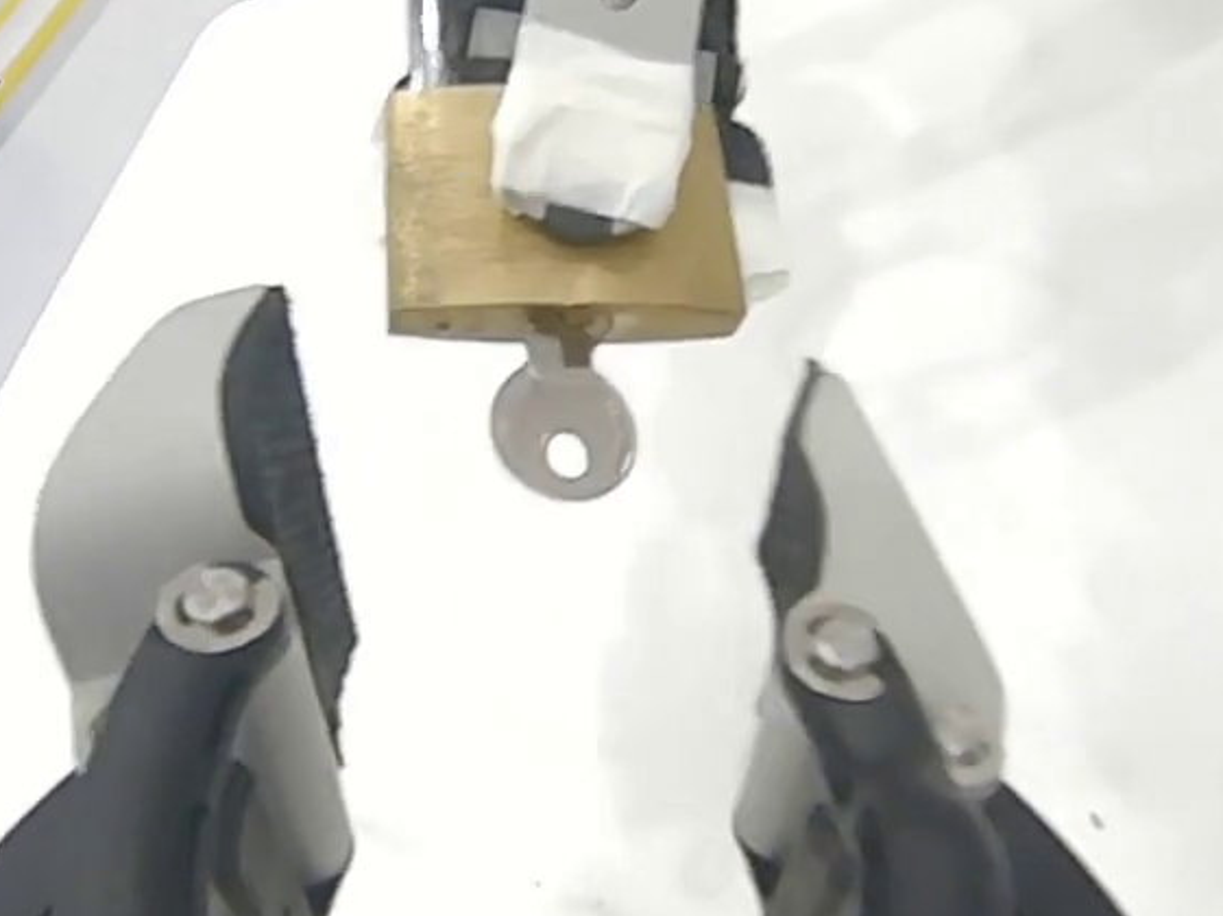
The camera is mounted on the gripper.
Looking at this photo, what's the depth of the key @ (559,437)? 14.1 centimetres.
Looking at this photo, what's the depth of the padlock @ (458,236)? 12.8 centimetres.
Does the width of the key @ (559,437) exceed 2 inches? Nope.
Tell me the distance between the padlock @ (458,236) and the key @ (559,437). 3.1 centimetres.
